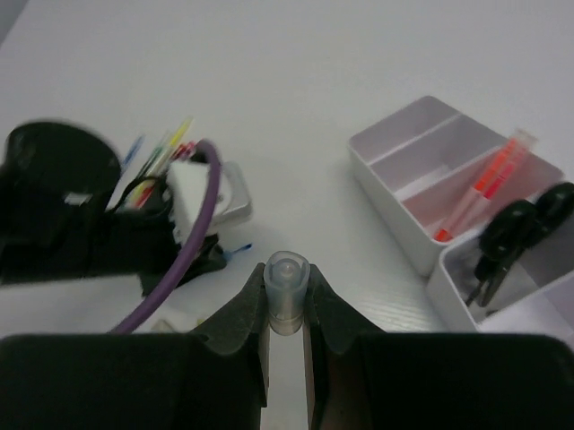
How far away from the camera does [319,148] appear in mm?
423

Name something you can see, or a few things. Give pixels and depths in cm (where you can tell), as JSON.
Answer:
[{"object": "pale pen", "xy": [287, 309], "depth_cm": 11.5}, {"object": "organizer", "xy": [395, 193]}]

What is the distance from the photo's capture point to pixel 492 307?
315 mm

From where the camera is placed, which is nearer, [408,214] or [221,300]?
[408,214]

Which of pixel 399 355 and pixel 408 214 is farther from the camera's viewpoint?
pixel 408 214

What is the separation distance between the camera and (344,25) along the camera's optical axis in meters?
0.479

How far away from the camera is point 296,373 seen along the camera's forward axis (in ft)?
1.129

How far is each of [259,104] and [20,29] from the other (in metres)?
0.576

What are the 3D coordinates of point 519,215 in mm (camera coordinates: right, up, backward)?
(131, 1, -201)

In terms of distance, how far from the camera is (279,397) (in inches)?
13.40

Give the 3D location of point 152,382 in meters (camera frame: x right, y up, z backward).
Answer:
(-0.012, -0.015, -0.031)

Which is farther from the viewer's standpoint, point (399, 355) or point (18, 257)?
point (18, 257)

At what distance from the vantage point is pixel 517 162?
246 millimetres

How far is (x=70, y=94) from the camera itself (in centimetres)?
57.7

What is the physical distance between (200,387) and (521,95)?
458mm

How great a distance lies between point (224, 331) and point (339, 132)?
1.232ft

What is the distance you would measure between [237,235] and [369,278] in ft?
0.517

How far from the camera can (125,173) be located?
48.8cm
